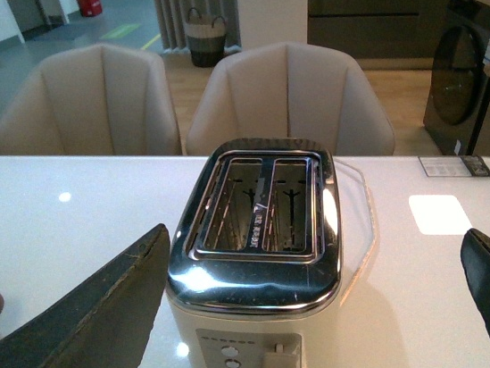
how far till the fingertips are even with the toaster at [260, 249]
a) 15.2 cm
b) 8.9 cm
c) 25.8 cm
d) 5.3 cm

a) 15.2 cm

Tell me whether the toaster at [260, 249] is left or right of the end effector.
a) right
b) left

b) left

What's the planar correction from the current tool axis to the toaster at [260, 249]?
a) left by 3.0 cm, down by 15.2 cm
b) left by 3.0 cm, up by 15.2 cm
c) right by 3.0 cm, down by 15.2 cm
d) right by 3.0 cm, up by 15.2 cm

a) left by 3.0 cm, down by 15.2 cm

